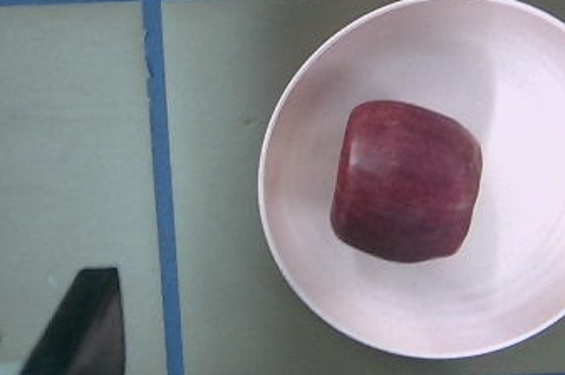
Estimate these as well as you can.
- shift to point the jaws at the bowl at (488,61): 3.3in right, 0.1in up
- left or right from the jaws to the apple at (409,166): Right
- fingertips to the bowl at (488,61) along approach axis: 10.3in
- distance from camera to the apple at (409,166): 14.0in
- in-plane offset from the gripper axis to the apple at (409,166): 1.4in right, 1.3in down
